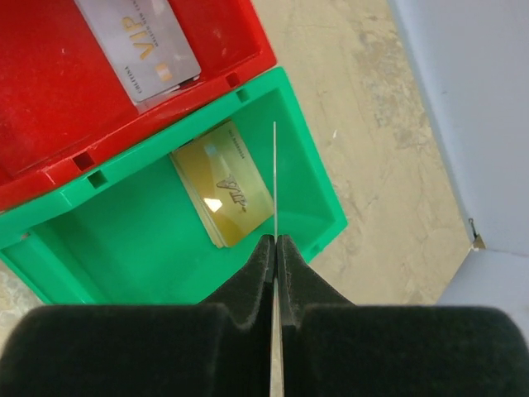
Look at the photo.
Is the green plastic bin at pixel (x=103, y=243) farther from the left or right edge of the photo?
right

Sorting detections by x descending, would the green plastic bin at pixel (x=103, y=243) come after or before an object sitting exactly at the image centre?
after

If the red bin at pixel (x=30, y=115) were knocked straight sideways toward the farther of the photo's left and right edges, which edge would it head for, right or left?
right

